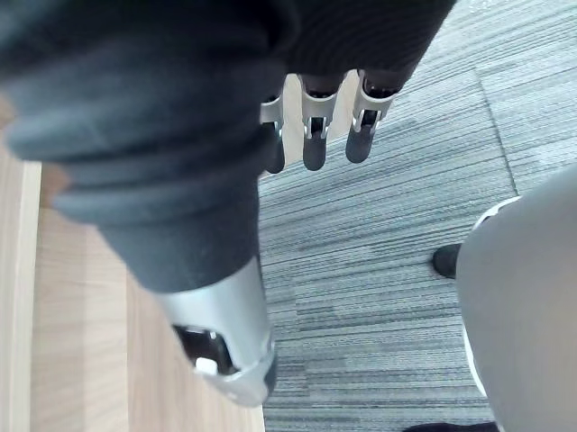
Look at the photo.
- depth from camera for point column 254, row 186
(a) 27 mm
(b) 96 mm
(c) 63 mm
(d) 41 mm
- (c)
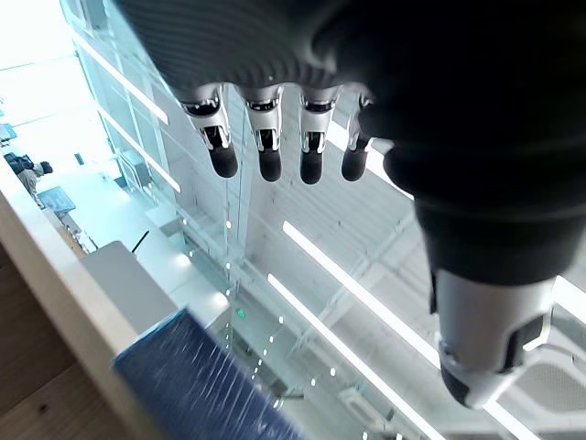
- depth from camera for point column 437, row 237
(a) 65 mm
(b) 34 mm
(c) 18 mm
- (a)
